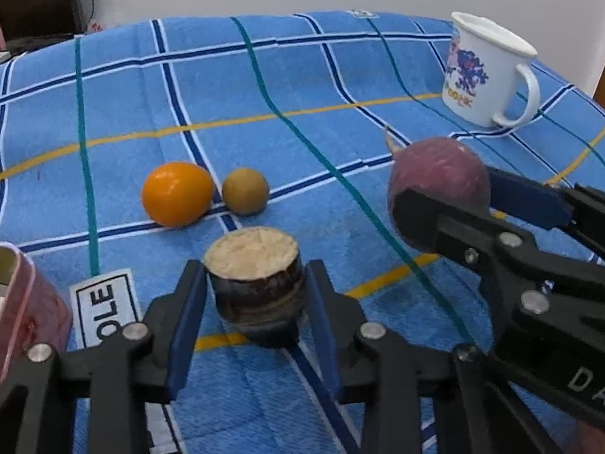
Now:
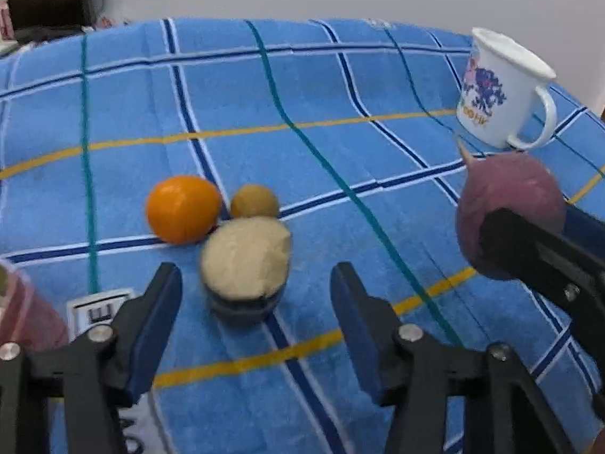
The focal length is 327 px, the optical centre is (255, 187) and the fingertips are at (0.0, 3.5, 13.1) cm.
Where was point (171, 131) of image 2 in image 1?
[164, 125]
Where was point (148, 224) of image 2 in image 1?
[144, 210]
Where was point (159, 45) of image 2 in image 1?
[149, 45]
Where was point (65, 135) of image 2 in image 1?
[62, 135]
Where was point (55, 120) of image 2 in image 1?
[52, 121]
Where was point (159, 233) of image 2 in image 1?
[155, 217]
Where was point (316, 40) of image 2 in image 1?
[300, 32]
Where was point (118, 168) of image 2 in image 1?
[114, 162]
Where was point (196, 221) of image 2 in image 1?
[190, 204]
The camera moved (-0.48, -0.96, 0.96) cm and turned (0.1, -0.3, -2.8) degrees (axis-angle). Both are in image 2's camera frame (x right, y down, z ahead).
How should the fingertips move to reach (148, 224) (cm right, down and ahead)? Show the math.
Match in image 1: (144, 210)
Lens distortion: small
Without the rotation = (144, 210) rotated by (-0.1, 0.3, 2.8) degrees = (145, 205)
Disparity in y = 205 − 224 = -19 px
Pixels from centre = 205 − 187 = 18 px
Depth = (focal length × move down − pixels from centre × move ahead) ÷ disparity = (327 × (-0.96) − 18 × 0.96) ÷ (-19) = (-313.92 − 17.28) ÷ (-19) = -331.2 ÷ (-19) = 17.4 cm
Right of the camera ≈ -5.9 cm
Down from the camera ≈ 2.0 cm
Offset = (right, down, depth) − fingertips = (-5.9, 2.0, 17.4) − (0.0, 3.5, 13.1) = (-5.9, -1.5, 4.3) cm
Would the fingertips close on that exact spot? no
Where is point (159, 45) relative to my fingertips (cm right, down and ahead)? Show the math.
Match in image 1: (149, 45)
Lens distortion: too large to triangulate
Depth ≈ 25.5 cm
Right of the camera ≈ -8.3 cm
Down from the camera ≈ -12.2 cm
Offset = (right, down, depth) − fingertips = (-8.3, -12.2, 25.5) − (0.0, 3.5, 13.1) = (-8.3, -15.7, 12.4) cm
Would the fingertips close on that exact spot? no
